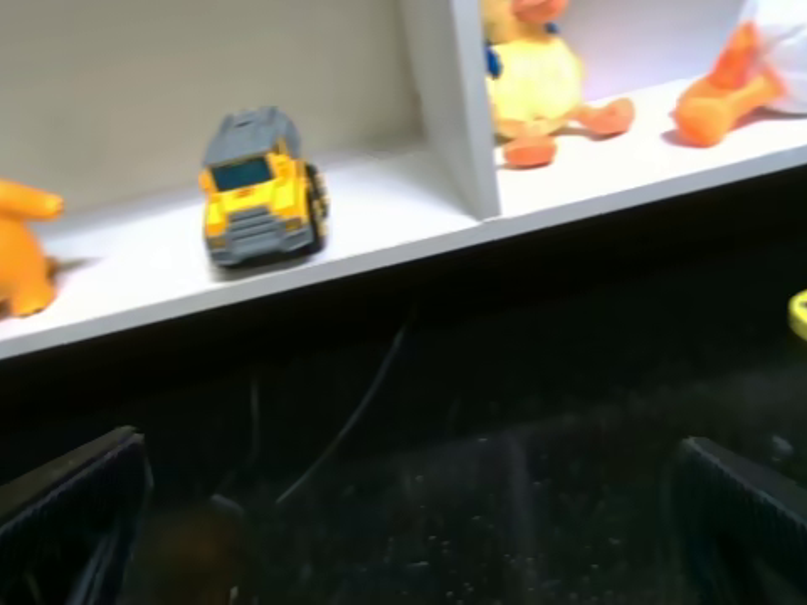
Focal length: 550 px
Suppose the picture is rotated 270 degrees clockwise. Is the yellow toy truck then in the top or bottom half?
bottom
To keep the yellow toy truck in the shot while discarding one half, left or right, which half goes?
right
